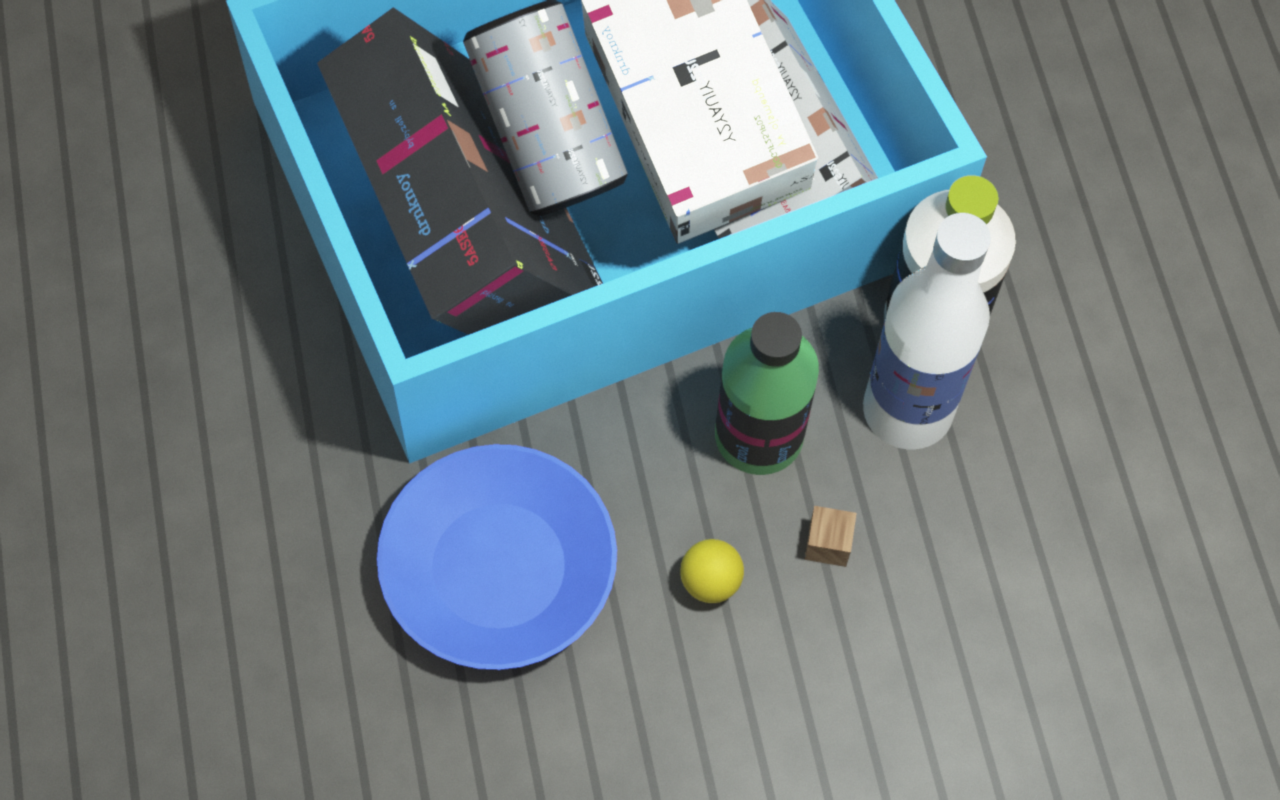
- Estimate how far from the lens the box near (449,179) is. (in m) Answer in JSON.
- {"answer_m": 1.28}
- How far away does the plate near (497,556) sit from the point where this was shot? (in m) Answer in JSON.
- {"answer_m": 1.34}
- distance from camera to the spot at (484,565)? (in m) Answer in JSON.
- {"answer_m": 1.33}
